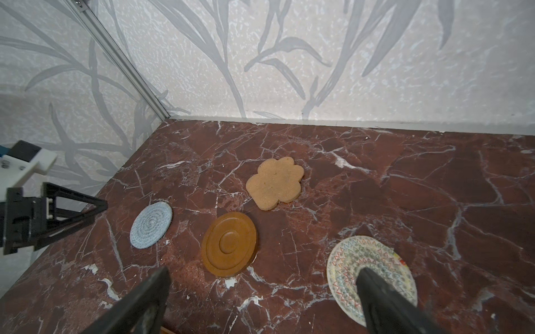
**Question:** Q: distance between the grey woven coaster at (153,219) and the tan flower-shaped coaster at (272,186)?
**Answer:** 0.288 m

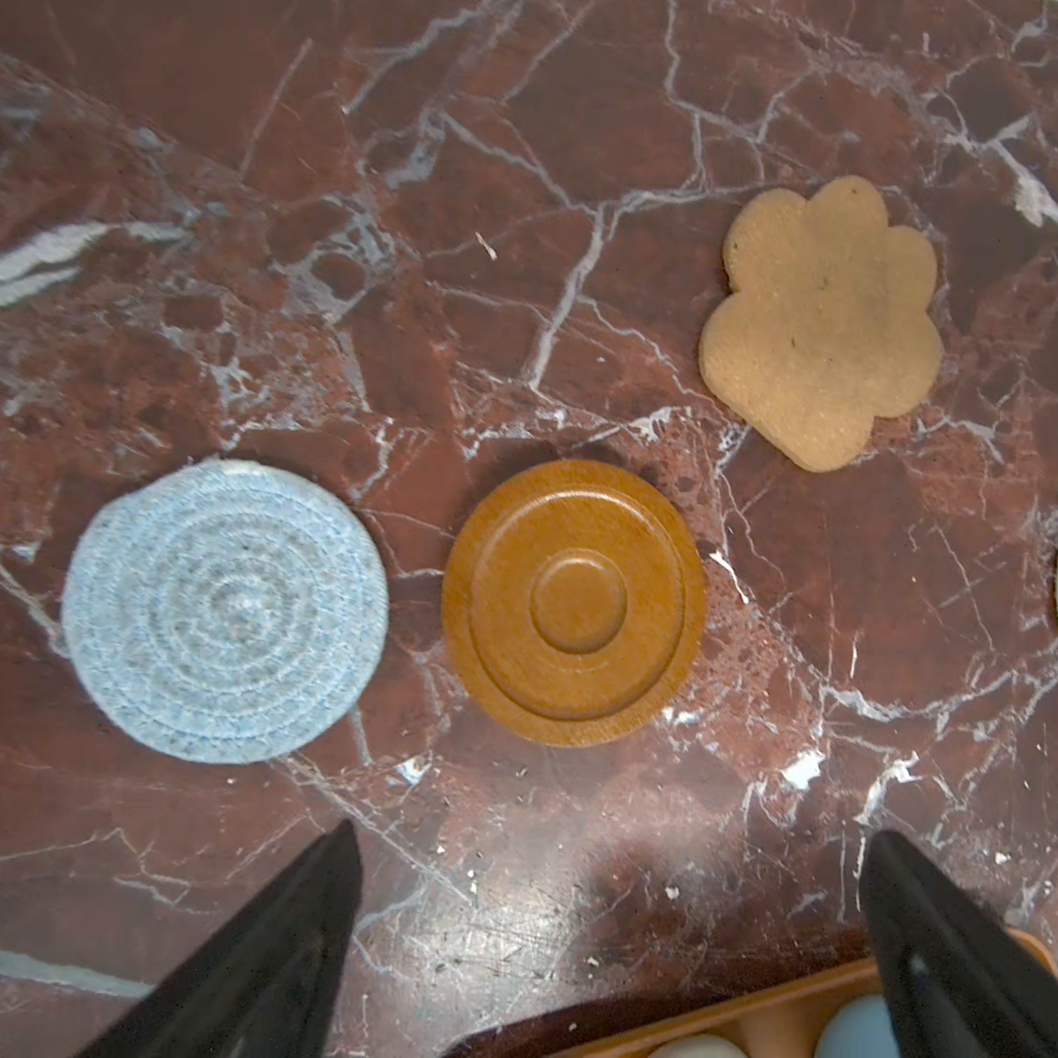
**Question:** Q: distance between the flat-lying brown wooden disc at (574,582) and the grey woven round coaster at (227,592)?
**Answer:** 0.130 m

